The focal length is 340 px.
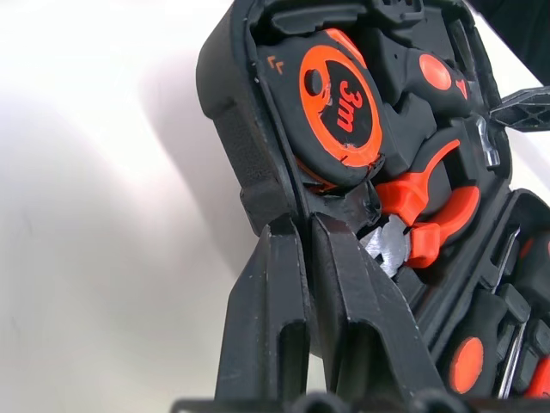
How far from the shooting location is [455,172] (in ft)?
0.60

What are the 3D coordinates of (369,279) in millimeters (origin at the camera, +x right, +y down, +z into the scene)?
(19, 14, 68)

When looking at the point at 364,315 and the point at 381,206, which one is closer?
the point at 364,315

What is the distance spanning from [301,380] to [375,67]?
13.1cm

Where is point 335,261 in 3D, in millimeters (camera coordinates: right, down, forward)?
(13, 11, 70)

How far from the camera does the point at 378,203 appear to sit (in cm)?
13.4

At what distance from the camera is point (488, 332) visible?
15.5cm

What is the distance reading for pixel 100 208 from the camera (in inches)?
5.10

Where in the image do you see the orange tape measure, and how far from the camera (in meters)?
(339, 107), 0.115 meters

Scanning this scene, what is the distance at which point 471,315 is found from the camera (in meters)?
0.16

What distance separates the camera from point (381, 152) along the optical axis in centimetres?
12.9

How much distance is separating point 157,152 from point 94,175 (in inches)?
1.10

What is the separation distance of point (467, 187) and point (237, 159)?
138 millimetres

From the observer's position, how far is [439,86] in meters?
0.17

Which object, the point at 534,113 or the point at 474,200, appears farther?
the point at 534,113

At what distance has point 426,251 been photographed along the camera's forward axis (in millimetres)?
145

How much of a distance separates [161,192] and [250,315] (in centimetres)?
9.5

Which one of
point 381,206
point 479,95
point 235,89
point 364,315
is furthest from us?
point 479,95
